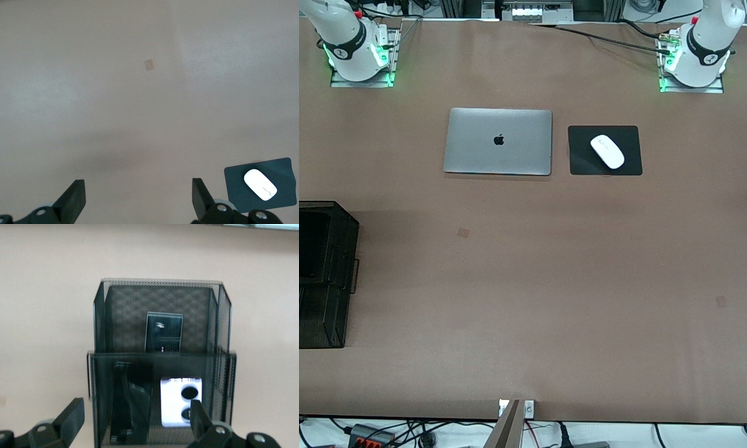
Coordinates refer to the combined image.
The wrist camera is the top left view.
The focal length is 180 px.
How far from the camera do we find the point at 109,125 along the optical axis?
0.56 metres

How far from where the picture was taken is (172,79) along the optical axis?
0.54 metres

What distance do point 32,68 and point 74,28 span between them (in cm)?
18.0

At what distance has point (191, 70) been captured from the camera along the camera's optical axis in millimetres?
535

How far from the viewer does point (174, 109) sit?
1.804 feet

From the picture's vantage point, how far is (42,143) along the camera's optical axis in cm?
58.1

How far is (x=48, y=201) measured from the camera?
1.979 feet

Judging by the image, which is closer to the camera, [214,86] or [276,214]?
[214,86]

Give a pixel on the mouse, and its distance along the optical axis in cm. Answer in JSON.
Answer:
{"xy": [260, 184], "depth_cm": 54.5}

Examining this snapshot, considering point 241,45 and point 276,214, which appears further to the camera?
point 276,214

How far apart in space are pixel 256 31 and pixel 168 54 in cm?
25.8

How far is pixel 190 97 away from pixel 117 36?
0.936ft

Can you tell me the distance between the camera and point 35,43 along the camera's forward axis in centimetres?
54.4

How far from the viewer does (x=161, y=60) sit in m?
0.54

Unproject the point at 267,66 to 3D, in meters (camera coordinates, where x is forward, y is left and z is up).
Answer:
(0.523, -0.340, 0.139)

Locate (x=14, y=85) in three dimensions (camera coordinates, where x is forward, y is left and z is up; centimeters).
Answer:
(56.3, 42.7, 8.9)

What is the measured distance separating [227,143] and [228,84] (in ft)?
0.59
